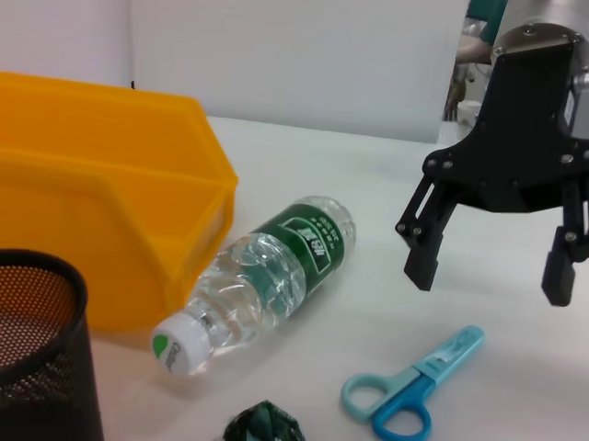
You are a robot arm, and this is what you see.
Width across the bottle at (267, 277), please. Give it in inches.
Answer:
2.4in
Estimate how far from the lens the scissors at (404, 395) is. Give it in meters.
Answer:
0.324m
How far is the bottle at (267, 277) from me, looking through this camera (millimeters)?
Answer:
346mm
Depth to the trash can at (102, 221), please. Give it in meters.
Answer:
0.308m
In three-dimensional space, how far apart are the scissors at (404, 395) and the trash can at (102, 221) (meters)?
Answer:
0.196m
